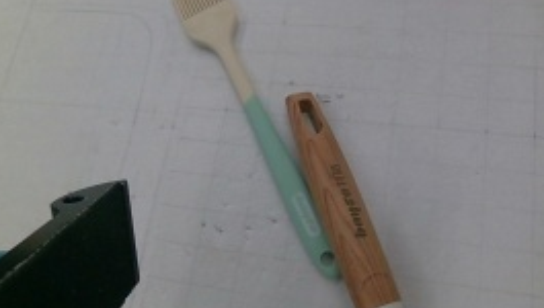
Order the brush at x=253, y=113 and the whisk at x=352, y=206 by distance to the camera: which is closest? The whisk.
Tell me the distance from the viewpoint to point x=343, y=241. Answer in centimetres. 20.1 cm.
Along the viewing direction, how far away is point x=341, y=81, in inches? 9.9 in.
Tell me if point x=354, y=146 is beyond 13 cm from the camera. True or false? True.
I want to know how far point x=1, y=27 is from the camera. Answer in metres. 0.321 m.
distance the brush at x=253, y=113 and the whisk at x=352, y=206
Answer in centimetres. 8.0 cm.
